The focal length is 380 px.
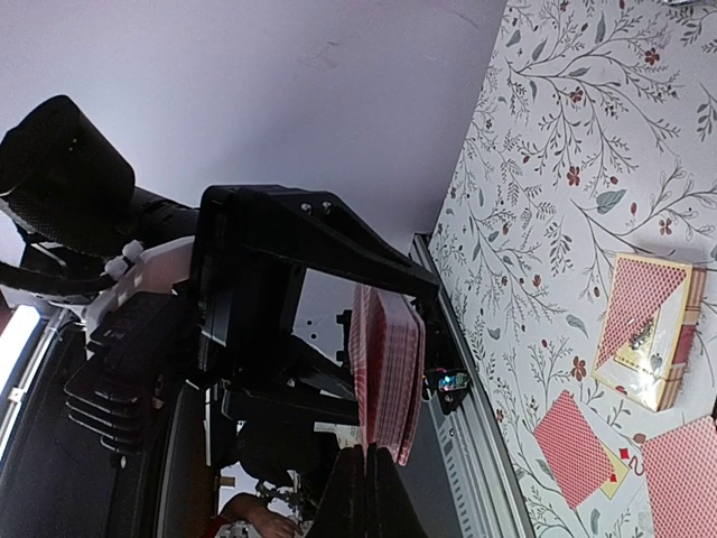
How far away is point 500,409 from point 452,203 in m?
0.296

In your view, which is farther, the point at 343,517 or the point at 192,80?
the point at 192,80

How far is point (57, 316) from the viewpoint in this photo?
650 millimetres

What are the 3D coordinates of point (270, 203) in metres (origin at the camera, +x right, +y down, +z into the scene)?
(-0.034, -0.024, 0.139)

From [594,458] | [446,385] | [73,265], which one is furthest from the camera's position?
[446,385]

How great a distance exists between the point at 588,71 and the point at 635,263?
0.181 metres

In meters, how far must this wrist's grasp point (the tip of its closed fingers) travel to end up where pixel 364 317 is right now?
0.072

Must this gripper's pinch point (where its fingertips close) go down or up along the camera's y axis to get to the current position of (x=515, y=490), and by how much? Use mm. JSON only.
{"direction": "down", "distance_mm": 171}

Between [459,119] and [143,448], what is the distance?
58.6cm

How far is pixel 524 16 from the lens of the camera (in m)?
0.349

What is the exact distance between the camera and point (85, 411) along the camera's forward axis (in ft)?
0.263

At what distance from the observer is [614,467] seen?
0.684ft

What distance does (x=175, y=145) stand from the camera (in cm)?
52.9

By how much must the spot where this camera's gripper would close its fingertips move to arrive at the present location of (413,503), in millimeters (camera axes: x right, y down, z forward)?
(86, 339, 454)

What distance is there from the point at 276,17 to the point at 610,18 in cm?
40.0

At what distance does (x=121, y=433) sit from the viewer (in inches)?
3.22

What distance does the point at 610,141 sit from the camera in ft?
0.808

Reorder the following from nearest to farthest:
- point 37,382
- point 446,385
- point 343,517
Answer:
point 343,517
point 446,385
point 37,382

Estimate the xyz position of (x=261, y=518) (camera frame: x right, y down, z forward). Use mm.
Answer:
(-264, 666, 844)

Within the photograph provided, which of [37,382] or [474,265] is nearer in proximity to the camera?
[474,265]

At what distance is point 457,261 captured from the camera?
509mm

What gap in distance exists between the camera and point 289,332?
0.218 meters

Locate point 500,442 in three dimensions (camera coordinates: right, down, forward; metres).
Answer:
(0.148, 0.186, 0.360)

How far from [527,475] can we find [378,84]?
52.4 centimetres

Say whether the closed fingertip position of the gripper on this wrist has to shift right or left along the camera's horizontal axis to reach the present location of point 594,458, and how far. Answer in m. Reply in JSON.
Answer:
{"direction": "right", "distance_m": 0.178}

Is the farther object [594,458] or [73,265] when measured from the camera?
[594,458]

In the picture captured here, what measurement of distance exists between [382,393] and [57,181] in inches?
6.24
